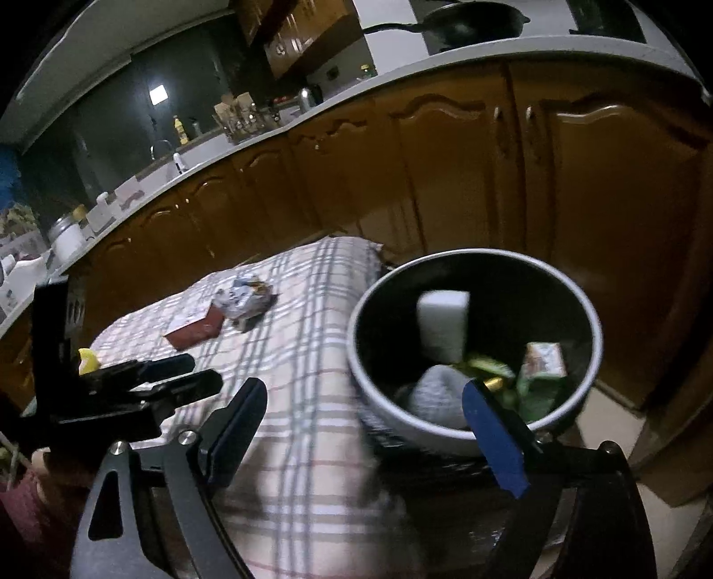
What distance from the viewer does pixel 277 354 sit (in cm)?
24.3

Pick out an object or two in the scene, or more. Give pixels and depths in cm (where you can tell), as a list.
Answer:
- box (196,330)
- wrapper (243,301): 28.2 cm
- round white-rimmed trash bin (584,379): 13.1 cm
- plaid-covered table (303,383): 20.5 cm
- small carton (544,359)
- green pouch (530,401)

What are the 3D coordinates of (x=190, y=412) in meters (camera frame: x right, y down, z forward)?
(-0.166, 0.104, 0.216)

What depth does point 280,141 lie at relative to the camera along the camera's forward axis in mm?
1207

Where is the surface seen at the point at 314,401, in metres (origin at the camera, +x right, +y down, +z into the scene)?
(-0.034, 0.069, 0.188)

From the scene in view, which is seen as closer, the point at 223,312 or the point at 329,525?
the point at 329,525

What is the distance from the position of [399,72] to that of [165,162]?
1.620 metres

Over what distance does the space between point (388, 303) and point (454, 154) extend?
49.0 centimetres

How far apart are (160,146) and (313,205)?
3.944ft

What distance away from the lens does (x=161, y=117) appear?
1.148m

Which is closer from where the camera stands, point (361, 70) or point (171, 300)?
point (171, 300)

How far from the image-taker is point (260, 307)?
29.8cm

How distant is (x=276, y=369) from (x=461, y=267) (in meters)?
0.198

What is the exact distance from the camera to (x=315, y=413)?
180 mm

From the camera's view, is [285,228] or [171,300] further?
[285,228]

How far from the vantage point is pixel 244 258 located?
55.08 inches

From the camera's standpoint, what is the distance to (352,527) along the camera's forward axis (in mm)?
112

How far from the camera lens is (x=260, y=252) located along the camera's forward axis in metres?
1.438
